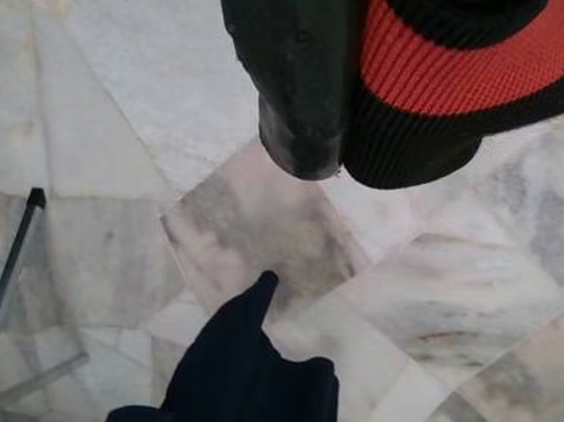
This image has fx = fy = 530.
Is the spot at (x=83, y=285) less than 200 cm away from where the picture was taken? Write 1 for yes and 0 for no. 1
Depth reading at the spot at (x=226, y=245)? 94.9 cm
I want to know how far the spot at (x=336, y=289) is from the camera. 95.3 cm
